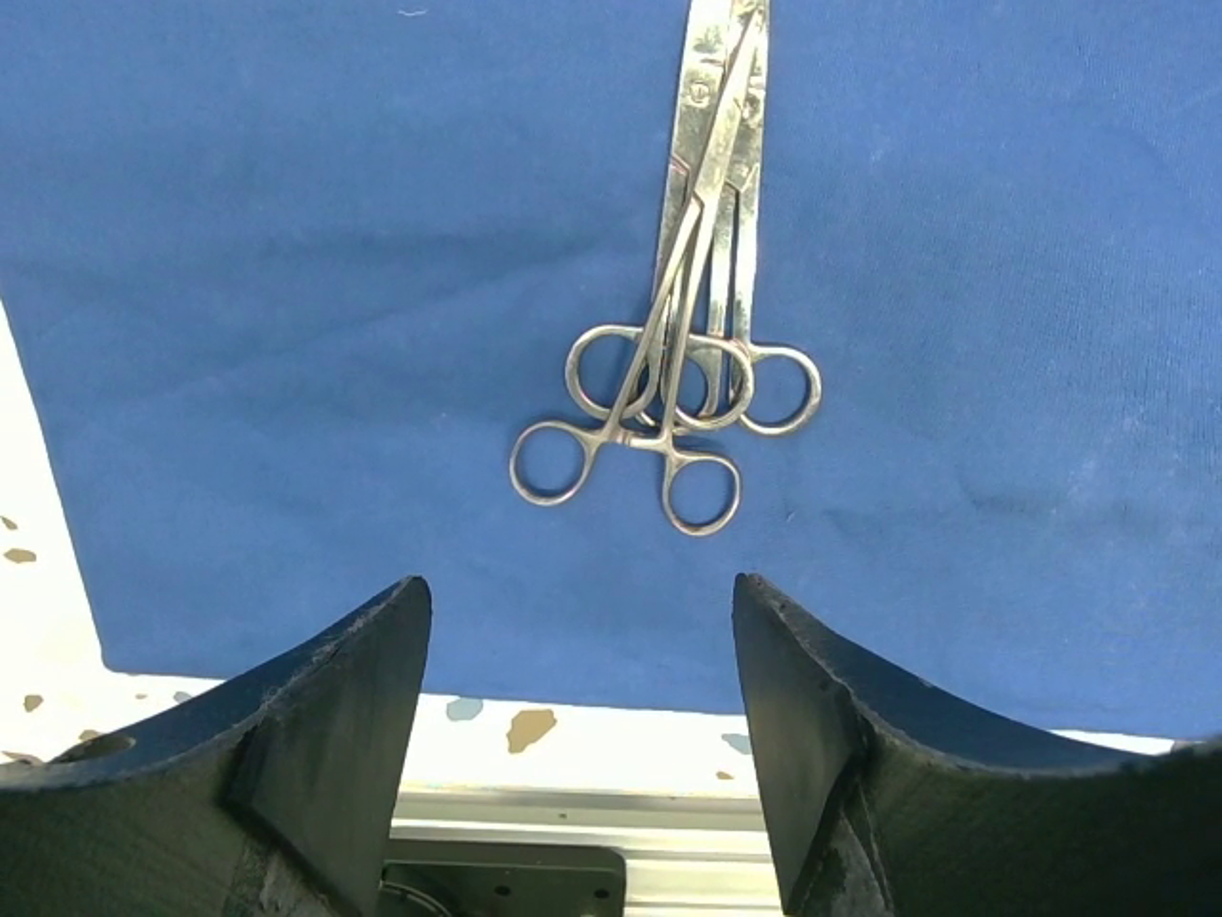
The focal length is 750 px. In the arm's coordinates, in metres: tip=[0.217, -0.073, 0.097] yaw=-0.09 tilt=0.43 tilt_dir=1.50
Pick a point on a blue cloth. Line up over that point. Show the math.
Blue cloth: pixel (316, 237)
Where the gripper would land: (594, 439)
Gap right in the picture ≈ -0.074 m
Gap up in the picture ≈ 0.058 m
Picture right, in the arm's axes = (cos(yaw), sin(yaw)) = (cos(-0.09), sin(-0.09)) = (0.996, -0.090)
Picture up, in the arm's axes = (-sin(yaw), cos(yaw)) = (0.090, 0.996)
Move = gap right × picture right + gap up × picture up = -0.074 × (0.996, -0.090) + 0.058 × (0.090, 0.996) = (-0.068, 0.064) m
New position = tip + move = (0.217, -0.073) + (-0.068, 0.064) = (0.149, -0.009) m
Length of the move = √((-0.068)² + 0.064²) = 0.093 m
Lined up already (within 0.02 m)? 0.093 ≥ 0.02, so no
